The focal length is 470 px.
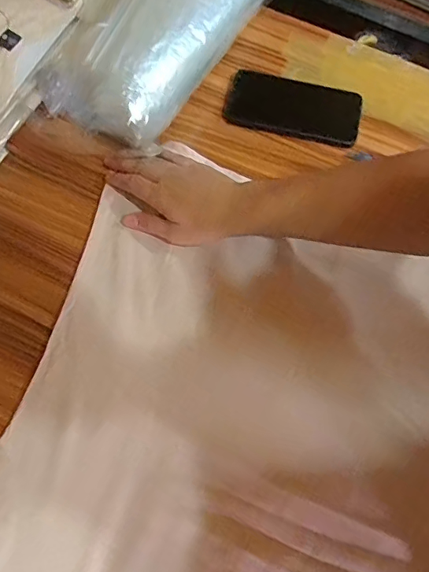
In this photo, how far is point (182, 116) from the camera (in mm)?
604

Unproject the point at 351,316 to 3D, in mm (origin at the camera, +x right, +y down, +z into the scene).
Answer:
(151, 34, 529)

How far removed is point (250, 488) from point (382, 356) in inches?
7.72

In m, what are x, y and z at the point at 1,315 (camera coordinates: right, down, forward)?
(-0.238, 0.033, 0.519)

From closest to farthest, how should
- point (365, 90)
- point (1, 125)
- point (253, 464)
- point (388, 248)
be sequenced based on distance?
point (388, 248) < point (253, 464) < point (1, 125) < point (365, 90)

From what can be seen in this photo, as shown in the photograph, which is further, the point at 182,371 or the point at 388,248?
the point at 182,371

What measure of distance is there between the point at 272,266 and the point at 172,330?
13.2 centimetres

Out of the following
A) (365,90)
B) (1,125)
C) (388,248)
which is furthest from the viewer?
(365,90)

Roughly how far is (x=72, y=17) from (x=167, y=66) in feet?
0.542

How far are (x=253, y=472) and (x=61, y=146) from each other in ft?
1.452

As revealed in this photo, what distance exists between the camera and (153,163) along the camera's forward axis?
1.808 ft

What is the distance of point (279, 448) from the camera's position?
48.4 cm

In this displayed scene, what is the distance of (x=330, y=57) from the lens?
2.095 ft

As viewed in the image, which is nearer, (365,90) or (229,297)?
(229,297)

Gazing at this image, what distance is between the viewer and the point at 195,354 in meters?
0.511

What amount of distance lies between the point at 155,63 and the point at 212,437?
402 mm

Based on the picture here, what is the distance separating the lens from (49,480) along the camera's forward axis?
1.548 feet

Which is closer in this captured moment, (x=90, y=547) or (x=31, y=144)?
(x=90, y=547)

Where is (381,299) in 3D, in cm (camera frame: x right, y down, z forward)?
(18.8, 1.5, 54.4)

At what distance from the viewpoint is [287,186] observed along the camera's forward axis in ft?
1.477

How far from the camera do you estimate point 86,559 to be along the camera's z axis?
1.495 feet

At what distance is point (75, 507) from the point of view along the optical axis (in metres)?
0.467

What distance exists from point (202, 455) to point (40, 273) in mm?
271
